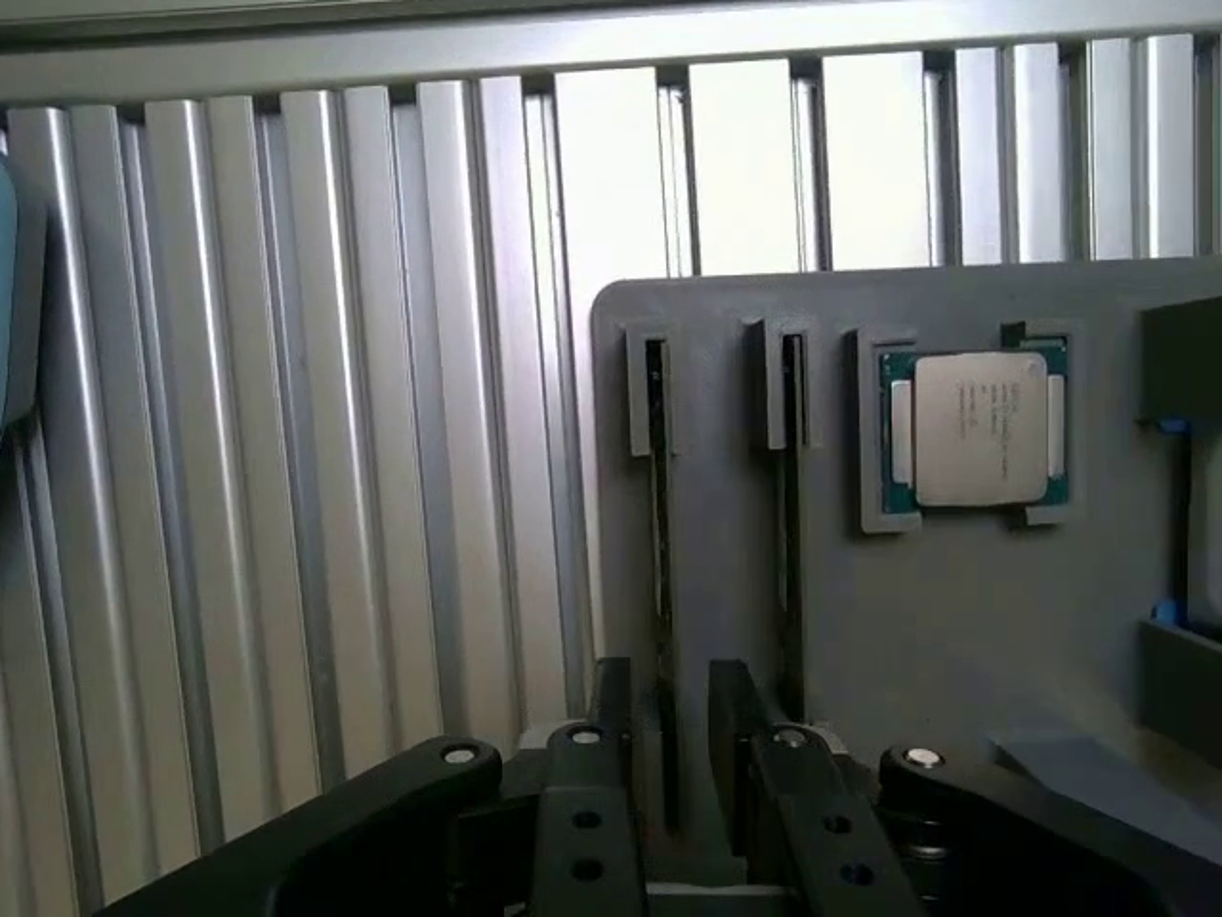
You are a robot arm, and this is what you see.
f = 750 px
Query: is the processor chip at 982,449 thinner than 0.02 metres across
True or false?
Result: false
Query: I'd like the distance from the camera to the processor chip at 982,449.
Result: around 8.2 inches
